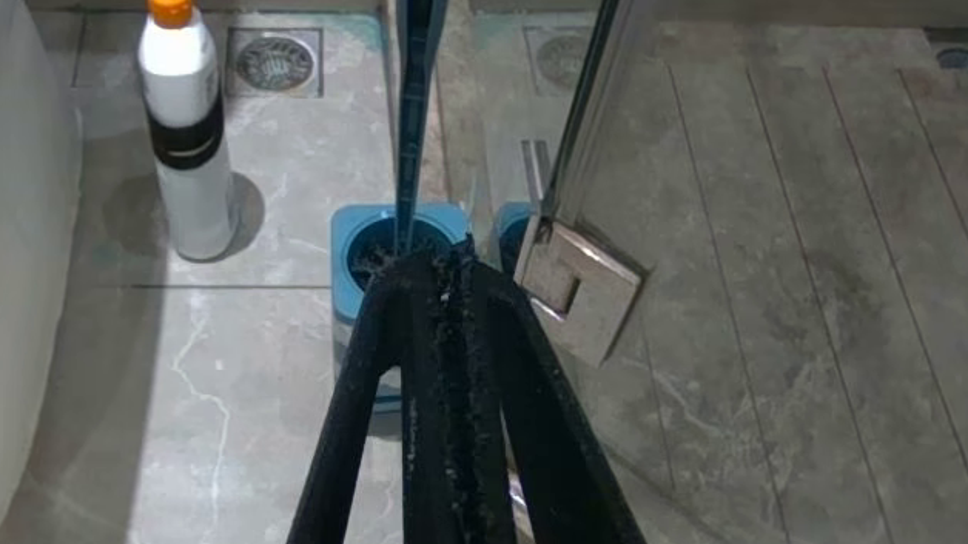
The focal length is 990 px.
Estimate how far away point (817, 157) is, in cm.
37.1
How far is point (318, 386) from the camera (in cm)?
77.1
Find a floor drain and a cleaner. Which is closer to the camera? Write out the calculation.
Floor drain: pixel (273, 60), depth ≈ 93.8 cm
Cleaner: pixel (178, 50), depth ≈ 66.8 cm
Comparison: 66.8 < 93.8
Closer to the camera: cleaner
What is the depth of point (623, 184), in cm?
43.7
